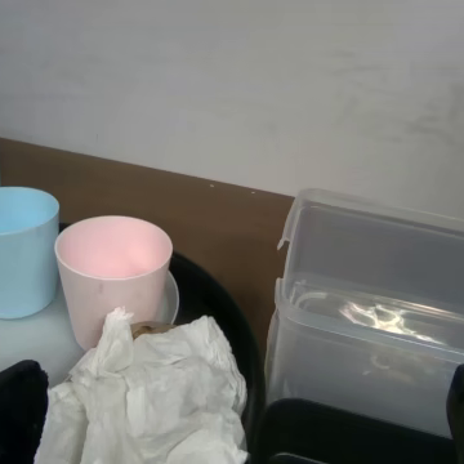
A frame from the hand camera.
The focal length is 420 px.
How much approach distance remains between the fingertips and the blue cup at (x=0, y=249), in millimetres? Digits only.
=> 187
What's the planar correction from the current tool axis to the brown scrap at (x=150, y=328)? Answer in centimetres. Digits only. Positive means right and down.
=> [-6.4, 10.2]
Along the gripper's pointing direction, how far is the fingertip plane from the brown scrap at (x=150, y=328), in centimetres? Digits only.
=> 15.3
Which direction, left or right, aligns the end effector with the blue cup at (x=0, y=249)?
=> left
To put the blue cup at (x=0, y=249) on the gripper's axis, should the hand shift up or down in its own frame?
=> down
